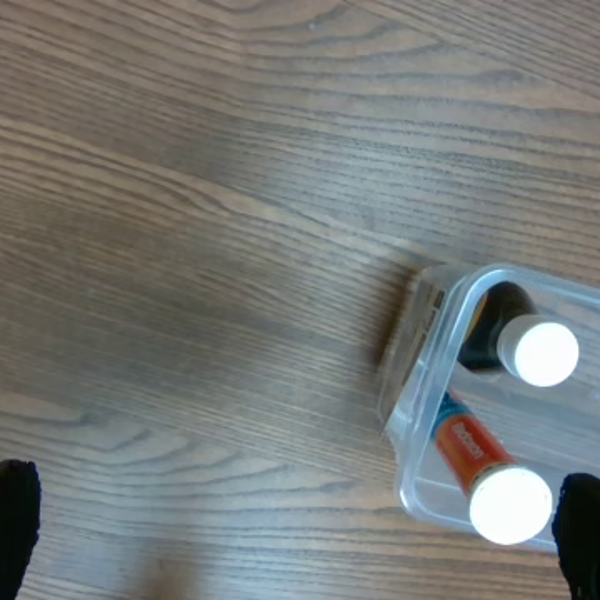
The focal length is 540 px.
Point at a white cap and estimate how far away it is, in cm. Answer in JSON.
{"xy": [535, 342], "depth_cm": 23.8}
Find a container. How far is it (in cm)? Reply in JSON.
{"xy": [584, 425], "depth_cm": 37.7}
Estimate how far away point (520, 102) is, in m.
0.33
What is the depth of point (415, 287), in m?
0.35
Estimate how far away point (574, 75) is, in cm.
33.3
